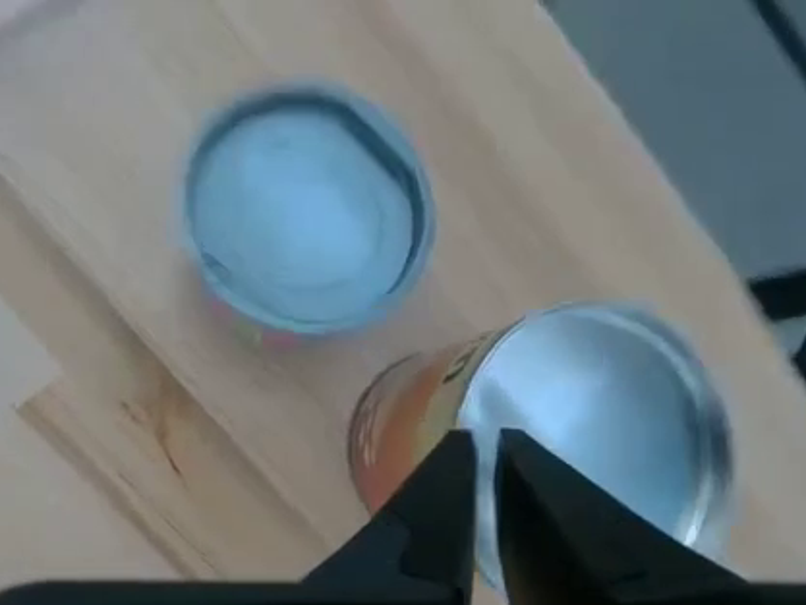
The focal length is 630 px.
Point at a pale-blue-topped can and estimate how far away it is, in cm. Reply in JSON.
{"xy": [308, 203], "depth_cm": 15.7}
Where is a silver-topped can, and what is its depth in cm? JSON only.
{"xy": [602, 416], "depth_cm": 13.6}
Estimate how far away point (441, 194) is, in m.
0.227
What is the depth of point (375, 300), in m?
0.159
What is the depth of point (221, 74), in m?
0.211
